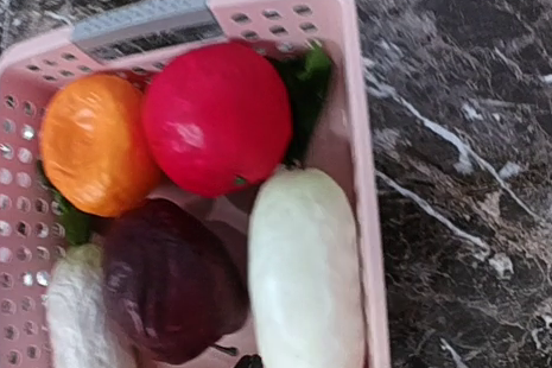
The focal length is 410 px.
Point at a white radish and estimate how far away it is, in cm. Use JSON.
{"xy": [305, 286], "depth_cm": 17.4}
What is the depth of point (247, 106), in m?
0.180
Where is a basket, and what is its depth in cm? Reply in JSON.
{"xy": [278, 13], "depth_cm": 17.9}
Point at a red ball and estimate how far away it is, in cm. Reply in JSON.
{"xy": [217, 126], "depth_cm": 17.3}
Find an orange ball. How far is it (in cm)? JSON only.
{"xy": [99, 162], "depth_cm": 18.8}
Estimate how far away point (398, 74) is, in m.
0.242
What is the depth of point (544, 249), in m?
0.218
